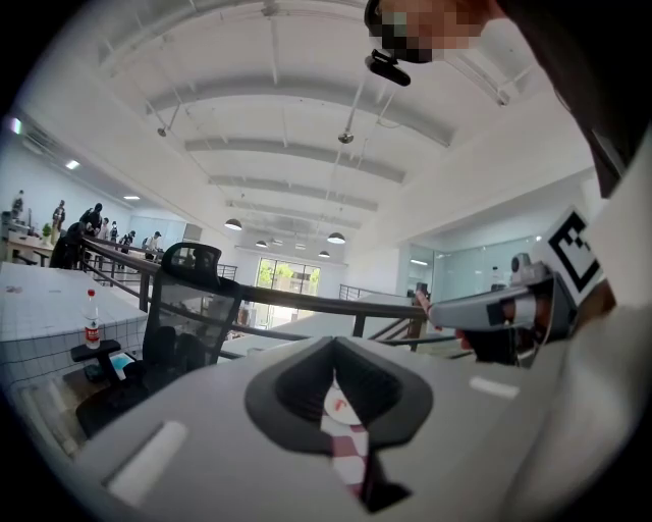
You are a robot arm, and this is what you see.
### Now find how far point (211, 210) is from point (312, 168). Use feet. Round it.
12 feet.

### Range to point (312, 168)? Use feet. Round it.
11 feet.

### the depth at point (232, 259)? Use feet. Round it.
17 feet.

### closest to cam between point (450, 193) and point (381, 362)?
Point (381, 362).

### Distance, point (381, 362) to point (449, 143)? Use feet. Round it.
11 feet.

